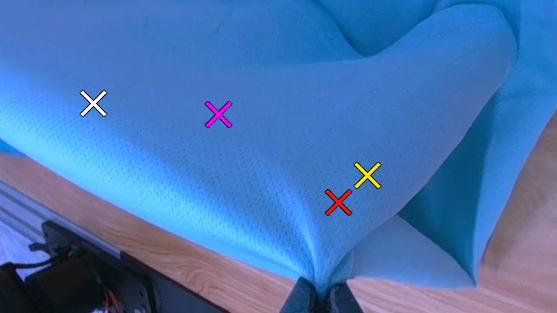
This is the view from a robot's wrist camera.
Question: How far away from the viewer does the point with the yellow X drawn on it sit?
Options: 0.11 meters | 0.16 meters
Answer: 0.16 meters

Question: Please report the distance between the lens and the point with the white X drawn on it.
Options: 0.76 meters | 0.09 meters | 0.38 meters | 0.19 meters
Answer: 0.19 meters

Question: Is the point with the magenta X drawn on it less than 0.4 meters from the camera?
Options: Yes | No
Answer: Yes

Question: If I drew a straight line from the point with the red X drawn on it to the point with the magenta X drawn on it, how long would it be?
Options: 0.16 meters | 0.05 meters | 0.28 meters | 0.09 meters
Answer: 0.05 meters

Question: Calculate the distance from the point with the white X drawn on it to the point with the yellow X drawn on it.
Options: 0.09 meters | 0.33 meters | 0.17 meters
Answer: 0.09 meters

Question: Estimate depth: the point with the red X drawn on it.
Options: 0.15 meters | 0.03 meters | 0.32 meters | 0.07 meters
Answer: 0.15 meters

